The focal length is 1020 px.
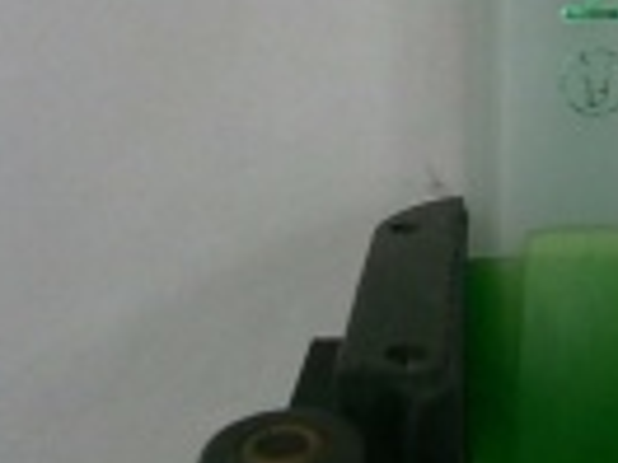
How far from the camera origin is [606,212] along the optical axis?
3.30 inches

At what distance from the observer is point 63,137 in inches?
4.76

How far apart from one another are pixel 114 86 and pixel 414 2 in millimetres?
35

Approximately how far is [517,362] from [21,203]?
6.3 cm

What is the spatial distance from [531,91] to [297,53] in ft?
0.13

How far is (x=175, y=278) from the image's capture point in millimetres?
117

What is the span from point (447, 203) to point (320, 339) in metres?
0.02

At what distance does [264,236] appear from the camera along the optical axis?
116 millimetres

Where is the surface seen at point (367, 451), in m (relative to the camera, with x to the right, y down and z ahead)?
(0.004, 0.015, 0.072)

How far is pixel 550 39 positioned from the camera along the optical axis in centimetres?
8.6

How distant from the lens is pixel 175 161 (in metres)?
0.12

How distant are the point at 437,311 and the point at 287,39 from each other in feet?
0.17

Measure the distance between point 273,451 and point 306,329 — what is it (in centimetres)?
4.5

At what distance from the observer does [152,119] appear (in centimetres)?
12.0

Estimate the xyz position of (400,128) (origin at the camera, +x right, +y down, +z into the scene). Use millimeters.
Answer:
(11, -12, 116)

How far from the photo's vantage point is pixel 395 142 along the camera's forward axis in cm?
11.6

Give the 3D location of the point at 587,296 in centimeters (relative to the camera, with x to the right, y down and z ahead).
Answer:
(2.3, 0.5, 8.2)

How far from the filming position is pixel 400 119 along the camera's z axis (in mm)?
116
